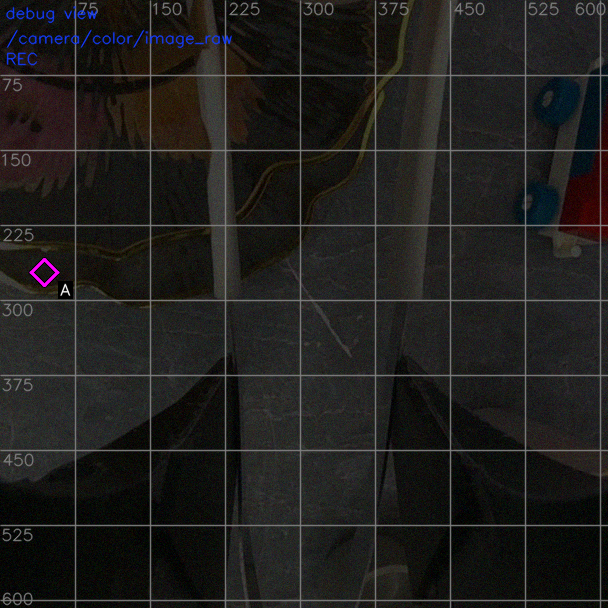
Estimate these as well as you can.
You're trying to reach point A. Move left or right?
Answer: Left
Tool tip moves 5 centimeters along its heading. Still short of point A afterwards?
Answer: Yep
